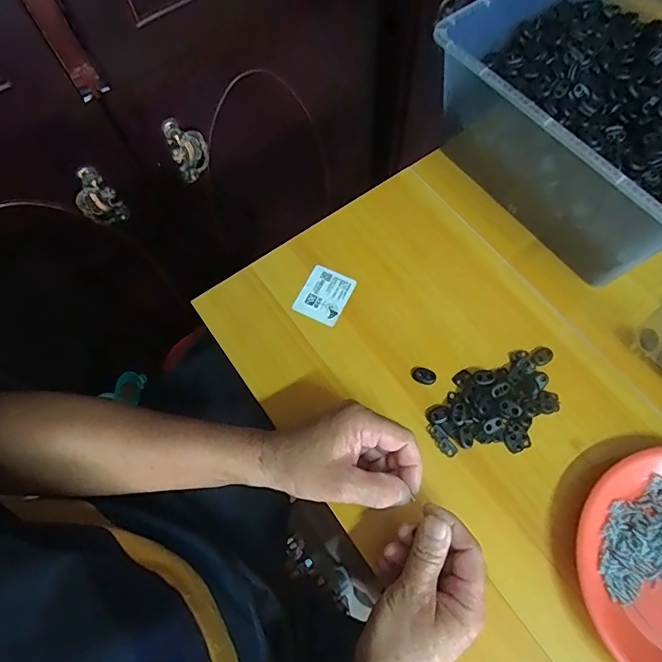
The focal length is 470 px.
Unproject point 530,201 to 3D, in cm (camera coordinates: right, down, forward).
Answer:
(21.0, -13.6, 49.0)

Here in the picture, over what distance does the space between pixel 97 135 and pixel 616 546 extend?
603 millimetres

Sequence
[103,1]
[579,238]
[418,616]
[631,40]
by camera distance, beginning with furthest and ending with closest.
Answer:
[631,40]
[579,238]
[103,1]
[418,616]

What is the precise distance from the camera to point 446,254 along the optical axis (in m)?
0.518

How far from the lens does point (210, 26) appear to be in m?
0.434

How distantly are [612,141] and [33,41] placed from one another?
53.1 cm

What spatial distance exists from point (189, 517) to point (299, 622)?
5.97 inches

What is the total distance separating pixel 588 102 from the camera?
0.493 m

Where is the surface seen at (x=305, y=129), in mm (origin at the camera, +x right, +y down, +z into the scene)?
(-35, -278, 645)

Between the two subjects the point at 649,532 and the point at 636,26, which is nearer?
the point at 649,532

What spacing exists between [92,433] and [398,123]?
0.583 m

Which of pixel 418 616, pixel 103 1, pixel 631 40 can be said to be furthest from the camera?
pixel 631 40

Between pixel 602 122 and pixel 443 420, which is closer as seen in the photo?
pixel 443 420

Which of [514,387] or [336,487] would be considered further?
[514,387]

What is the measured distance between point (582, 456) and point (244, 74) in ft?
1.700

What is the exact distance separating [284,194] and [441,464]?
47.4 cm

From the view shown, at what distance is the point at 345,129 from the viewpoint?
0.681 meters

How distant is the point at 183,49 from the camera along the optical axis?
1.433ft

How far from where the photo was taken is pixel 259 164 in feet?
2.114

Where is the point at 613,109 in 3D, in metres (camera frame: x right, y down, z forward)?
(0.300, -0.236, 0.496)

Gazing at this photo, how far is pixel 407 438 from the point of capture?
0.361 meters

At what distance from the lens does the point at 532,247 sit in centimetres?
51.2

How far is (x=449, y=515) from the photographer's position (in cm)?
35.6
